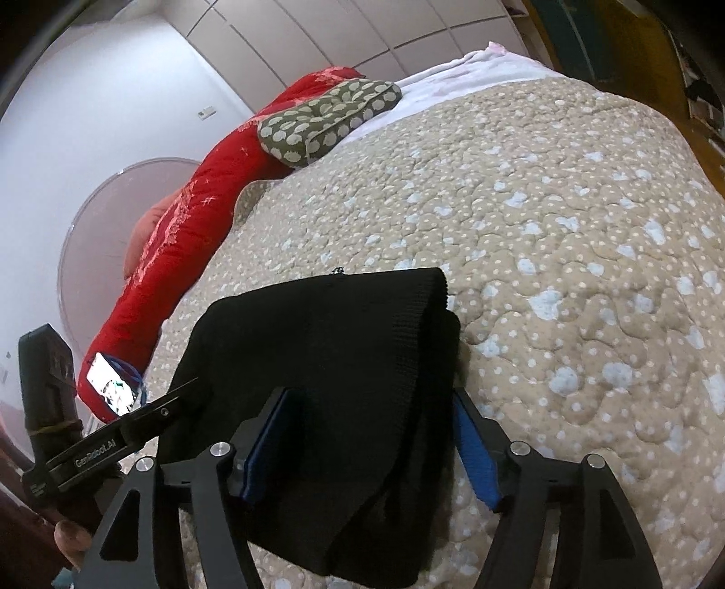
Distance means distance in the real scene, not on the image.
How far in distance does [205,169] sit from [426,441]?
81.7 cm

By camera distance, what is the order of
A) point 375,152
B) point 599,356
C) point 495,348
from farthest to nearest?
1. point 375,152
2. point 495,348
3. point 599,356

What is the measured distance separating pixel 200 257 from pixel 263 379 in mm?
536

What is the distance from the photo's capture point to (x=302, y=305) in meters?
0.139

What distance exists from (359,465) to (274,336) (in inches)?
3.26

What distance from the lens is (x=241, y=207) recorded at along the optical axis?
1.912 feet

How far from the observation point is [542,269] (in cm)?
12.1

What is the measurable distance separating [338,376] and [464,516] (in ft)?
0.253

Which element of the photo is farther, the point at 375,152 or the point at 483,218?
the point at 375,152

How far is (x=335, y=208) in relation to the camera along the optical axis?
1.039ft

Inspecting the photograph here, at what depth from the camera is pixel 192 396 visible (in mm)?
148

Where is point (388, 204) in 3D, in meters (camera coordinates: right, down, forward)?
(0.024, -0.114, 0.254)

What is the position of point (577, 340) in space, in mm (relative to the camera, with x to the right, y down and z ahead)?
(90, 8, 93)

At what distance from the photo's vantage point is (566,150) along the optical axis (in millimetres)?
156

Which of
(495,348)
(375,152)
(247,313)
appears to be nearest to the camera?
(495,348)

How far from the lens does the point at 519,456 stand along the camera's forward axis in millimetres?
65

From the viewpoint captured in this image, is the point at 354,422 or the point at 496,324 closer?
the point at 354,422

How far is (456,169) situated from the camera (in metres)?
0.228

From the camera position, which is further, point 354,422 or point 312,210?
point 312,210

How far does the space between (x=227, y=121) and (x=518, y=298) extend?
95.95 inches

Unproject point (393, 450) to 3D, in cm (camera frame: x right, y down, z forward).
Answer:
(1.0, 4.4, 8.8)

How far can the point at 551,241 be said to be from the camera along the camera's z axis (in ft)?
0.416
